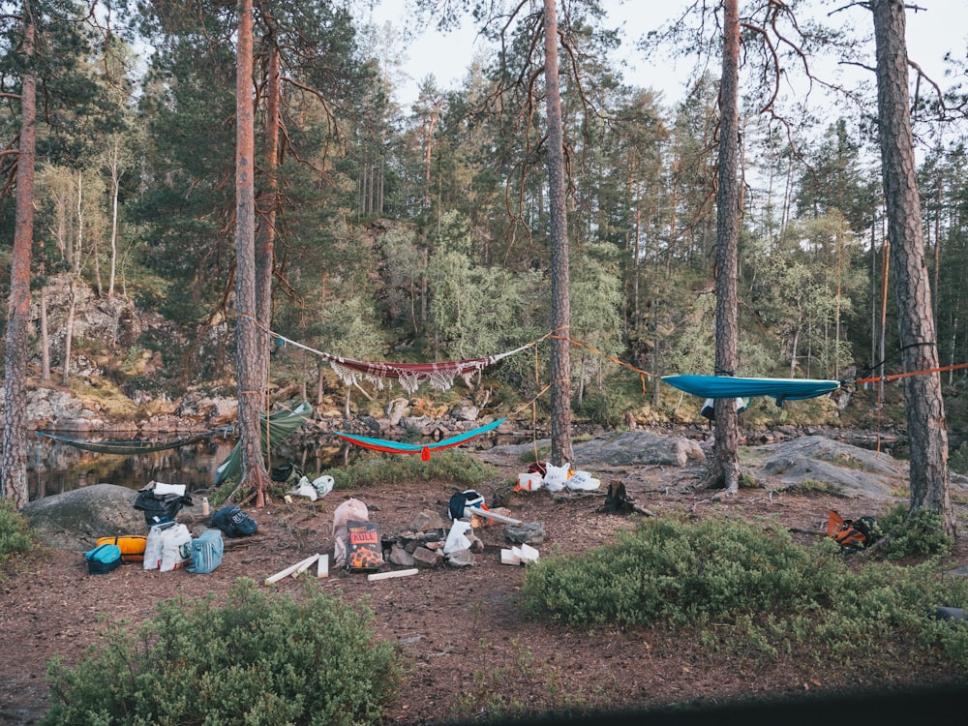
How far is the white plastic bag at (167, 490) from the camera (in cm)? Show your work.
Edge pixels: (153, 489), (185, 491)
Actual size ≈ 30.6 cm
Size in pixels = sqrt((185 - 153)^2 + (491 - 489)^2) = 32 px
Focal length ≈ 550 px
Depth = focal length * actual size / size in pixels = 550 * 30.6 / 32 = 525.9 cm
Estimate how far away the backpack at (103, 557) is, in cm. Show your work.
Edge pixels: (85, 558), (121, 558)
Actual size ≈ 26.9 cm
Size in pixels = 121 - 85 = 36 px
Depth = focal length * actual size / size in pixels = 550 * 26.9 / 36 = 411.0 cm
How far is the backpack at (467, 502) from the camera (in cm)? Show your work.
Edge pixels: (448, 504), (483, 504)
Actual size ≈ 33.2 cm
Size in pixels = 483 - 448 = 35 px
Depth = focal length * actual size / size in pixels = 550 * 33.2 / 35 = 521.7 cm
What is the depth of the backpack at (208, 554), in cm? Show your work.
Edge pixels: (209, 529), (209, 573)
Actual size ≈ 33.3 cm
Size in pixels = 573 - 529 = 44 px
Depth = focal length * actual size / size in pixels = 550 * 33.3 / 44 = 416.2 cm
